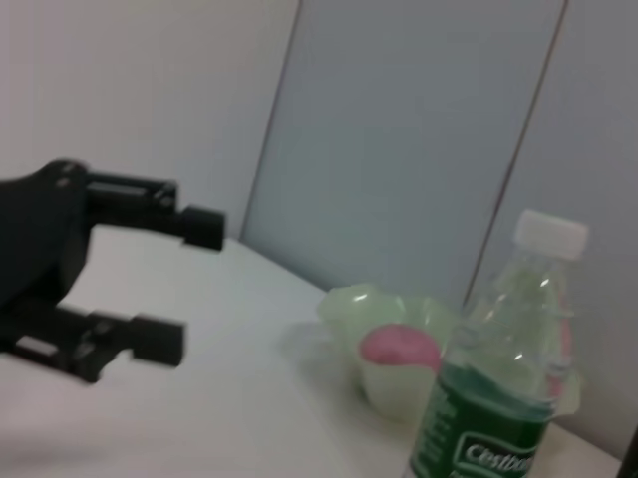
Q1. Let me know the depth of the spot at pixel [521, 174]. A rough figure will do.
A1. Roughly 59 cm.

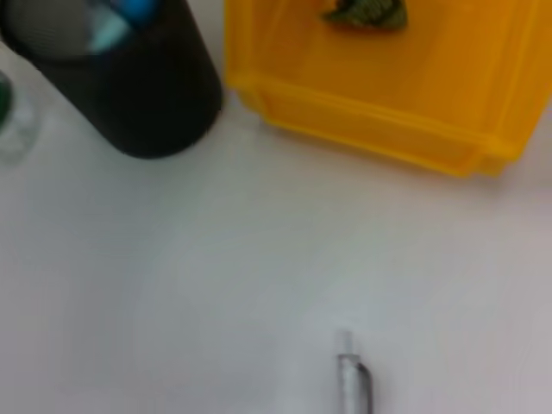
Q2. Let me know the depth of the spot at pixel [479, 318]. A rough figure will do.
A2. Roughly 26 cm.

